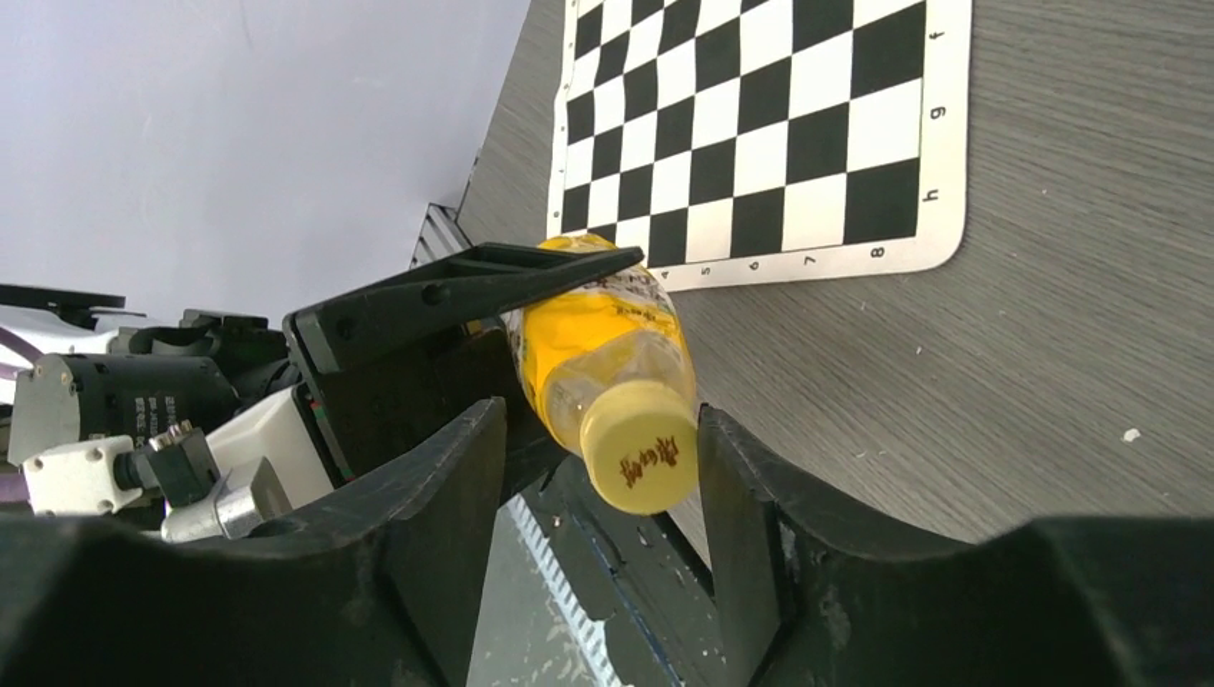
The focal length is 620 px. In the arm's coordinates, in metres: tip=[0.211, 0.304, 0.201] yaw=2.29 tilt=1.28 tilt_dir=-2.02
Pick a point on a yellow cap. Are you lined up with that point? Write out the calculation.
Yellow cap: pixel (639, 422)
Spot straight below the gripper: (608, 415)
Error right in the picture ≈ 0.006 m
Error up in the picture ≈ -0.001 m
Picture right, in the arm's axes = (cos(yaw), sin(yaw)) = (cos(2.29), sin(2.29)) = (-0.659, 0.752)
Picture up, in the arm's axes = (-sin(yaw), cos(yaw)) = (-0.752, -0.659)
Move = error right · picture right + error up · picture up = 0.006 · (-0.659, 0.752) + (-0.001) · (-0.752, -0.659) = (-0.003, 0.005) m
New position = tip + move = (0.211, 0.304) + (-0.003, 0.005) = (0.208, 0.309) m
Distance to move = √((-0.003)² + 0.005²) = 0.006 m
Lined up (within 0.02 m)? 0.006 < 0.02, so yes
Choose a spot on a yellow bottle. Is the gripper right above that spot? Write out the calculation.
Yellow bottle: pixel (596, 339)
Spot straight below the gripper: (608, 415)
Error right in the picture ≈ -0.033 m
Error up in the picture ≈ 0.028 m
Picture right, in the arm's axes = (cos(yaw), sin(yaw)) = (cos(2.29), sin(2.29)) = (-0.659, 0.752)
Picture up, in the arm's axes = (-sin(yaw), cos(yaw)) = (-0.752, -0.659)
Move = error right · picture right + error up · picture up = -0.033 · (-0.659, 0.752) + 0.028 · (-0.752, -0.659) = (0.001, -0.043) m
New position = tip + move = (0.211, 0.304) + (0.001, -0.043) = (0.212, 0.261) m
Distance to move = √(0.001² + (-0.043)²) = 0.043 m
Lined up (within 0.02 m)? 0.043 ≥ 0.02, so no
